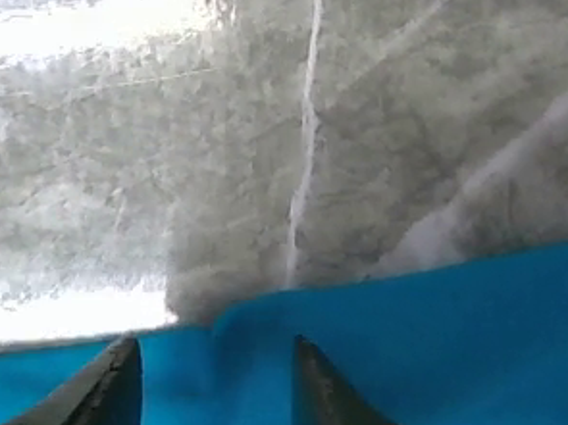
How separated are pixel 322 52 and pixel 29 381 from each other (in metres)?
0.098

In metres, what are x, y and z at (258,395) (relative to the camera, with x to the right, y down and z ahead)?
(-0.005, 0.040, 0.161)

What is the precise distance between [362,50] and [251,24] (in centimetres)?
2.1

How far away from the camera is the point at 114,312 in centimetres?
16.4

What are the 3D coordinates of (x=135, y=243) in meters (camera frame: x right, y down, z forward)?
(-0.031, 0.007, 0.159)

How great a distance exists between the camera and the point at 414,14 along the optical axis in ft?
0.462

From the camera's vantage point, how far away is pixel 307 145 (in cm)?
14.9

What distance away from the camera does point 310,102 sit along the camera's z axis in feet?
0.482

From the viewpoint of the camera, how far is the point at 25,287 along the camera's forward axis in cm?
16.5

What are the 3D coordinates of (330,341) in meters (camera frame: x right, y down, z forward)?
(0.009, 0.027, 0.156)

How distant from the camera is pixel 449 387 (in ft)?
0.503

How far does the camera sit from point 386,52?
143mm

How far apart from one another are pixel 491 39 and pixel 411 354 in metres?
0.062

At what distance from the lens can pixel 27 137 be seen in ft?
0.509

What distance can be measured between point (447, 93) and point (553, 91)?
0.019m

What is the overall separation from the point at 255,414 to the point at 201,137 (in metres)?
0.061

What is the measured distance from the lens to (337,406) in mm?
105

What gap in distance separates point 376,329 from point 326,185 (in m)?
0.031
